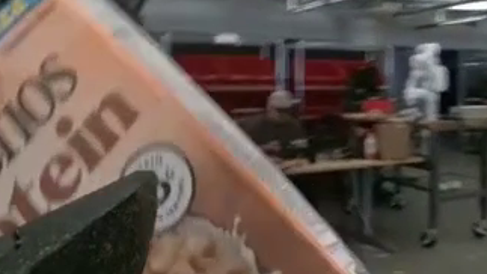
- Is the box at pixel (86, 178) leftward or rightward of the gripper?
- Left.
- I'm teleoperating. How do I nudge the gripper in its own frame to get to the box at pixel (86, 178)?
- Left by 11.5 centimetres / down by 7.0 centimetres / forward by 12.9 centimetres.
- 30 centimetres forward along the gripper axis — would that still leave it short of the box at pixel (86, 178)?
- No.
